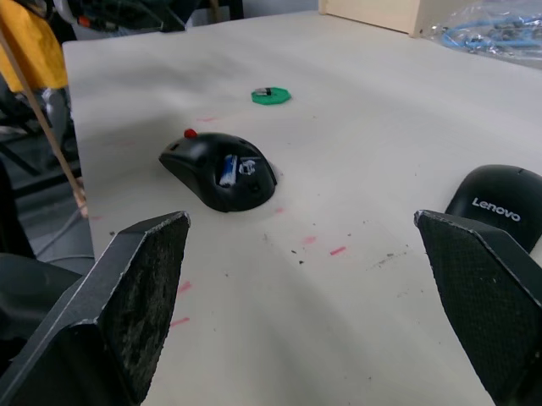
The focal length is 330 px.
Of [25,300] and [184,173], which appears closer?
[184,173]

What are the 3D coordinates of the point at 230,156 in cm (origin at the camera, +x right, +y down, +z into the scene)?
(-2.9, -3.3, 25.5)

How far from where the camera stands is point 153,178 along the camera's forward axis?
0.279m

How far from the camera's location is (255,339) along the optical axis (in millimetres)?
159

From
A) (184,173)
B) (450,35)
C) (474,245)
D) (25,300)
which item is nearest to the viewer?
(474,245)

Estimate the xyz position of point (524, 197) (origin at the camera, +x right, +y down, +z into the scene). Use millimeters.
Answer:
(158, -1, 197)

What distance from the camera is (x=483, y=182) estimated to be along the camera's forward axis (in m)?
0.214

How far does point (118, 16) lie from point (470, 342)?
364 mm

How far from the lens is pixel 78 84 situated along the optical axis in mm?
480

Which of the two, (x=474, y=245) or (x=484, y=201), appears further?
(x=484, y=201)

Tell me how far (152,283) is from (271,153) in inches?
9.37

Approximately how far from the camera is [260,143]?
0.318 metres

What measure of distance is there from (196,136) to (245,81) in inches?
8.24

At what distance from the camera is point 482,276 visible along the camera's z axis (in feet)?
0.233

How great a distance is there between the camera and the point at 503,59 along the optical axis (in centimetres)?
49.3

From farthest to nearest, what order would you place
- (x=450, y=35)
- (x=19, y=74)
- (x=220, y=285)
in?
1. (x=19, y=74)
2. (x=450, y=35)
3. (x=220, y=285)

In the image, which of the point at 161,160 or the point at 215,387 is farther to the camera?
the point at 161,160

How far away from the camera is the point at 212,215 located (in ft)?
0.781

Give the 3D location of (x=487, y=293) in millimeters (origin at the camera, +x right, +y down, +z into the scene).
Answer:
(47, 20, 69)

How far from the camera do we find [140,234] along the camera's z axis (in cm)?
7.4

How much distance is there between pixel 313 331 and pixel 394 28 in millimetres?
687

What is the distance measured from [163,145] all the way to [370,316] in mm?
248

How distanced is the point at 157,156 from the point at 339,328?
22.6cm
